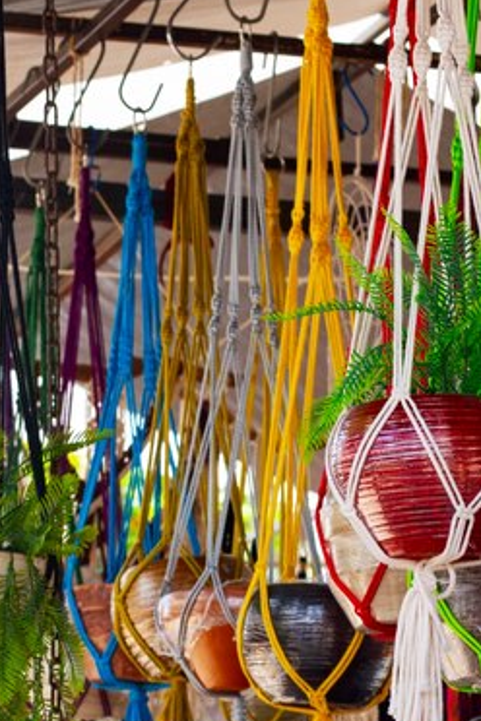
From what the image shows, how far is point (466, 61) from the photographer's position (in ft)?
5.92

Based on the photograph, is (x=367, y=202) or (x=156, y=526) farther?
(x=367, y=202)

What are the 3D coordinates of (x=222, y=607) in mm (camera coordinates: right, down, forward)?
(-21, 287, 2314)

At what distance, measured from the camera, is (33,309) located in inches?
130

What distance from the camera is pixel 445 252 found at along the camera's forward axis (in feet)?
5.76

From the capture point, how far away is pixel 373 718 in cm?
260

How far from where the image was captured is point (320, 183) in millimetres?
2240

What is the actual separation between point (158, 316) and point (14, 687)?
3.64ft

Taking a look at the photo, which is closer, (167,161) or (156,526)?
(156,526)

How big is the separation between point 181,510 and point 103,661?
0.38 metres

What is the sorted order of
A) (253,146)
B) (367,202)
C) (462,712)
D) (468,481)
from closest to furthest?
(468,481) < (253,146) < (462,712) < (367,202)

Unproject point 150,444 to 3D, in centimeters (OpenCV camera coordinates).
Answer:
(-13, 12, 288)

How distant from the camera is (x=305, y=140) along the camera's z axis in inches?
89.3

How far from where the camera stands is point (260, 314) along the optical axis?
7.26 ft

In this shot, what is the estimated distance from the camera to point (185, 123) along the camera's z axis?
2714 millimetres

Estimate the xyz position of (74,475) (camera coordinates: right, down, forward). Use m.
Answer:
(-0.17, 0.12, 2.05)

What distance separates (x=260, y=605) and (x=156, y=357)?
36.0 inches

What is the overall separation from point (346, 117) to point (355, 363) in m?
2.85

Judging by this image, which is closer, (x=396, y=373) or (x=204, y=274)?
(x=396, y=373)

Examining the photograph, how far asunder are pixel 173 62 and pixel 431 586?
280 centimetres

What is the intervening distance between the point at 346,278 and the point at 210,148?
1.57 m

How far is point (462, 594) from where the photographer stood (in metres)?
1.85

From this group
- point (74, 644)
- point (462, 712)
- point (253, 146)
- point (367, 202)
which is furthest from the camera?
point (367, 202)
